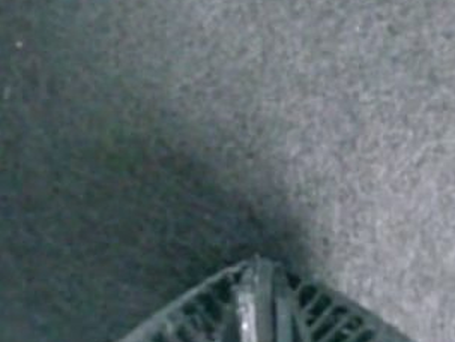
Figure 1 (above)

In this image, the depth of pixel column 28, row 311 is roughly 0.133 meters.
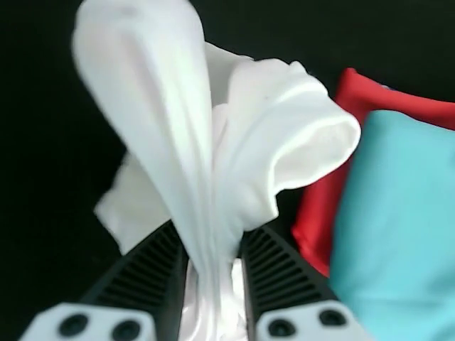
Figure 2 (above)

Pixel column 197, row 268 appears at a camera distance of 0.115 meters.
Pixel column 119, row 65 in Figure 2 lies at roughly 0.109 meters from the camera.
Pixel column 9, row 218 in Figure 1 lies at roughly 0.132 meters from the camera.
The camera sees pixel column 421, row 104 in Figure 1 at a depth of 0.122 meters.
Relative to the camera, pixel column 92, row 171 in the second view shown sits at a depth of 0.259 meters.
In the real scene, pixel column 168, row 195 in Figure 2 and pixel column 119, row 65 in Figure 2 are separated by 0.047 meters, point to point.
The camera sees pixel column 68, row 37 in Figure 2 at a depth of 0.263 meters.
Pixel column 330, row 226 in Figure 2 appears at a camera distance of 0.205 meters.
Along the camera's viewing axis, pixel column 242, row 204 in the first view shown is 0.130 meters out.
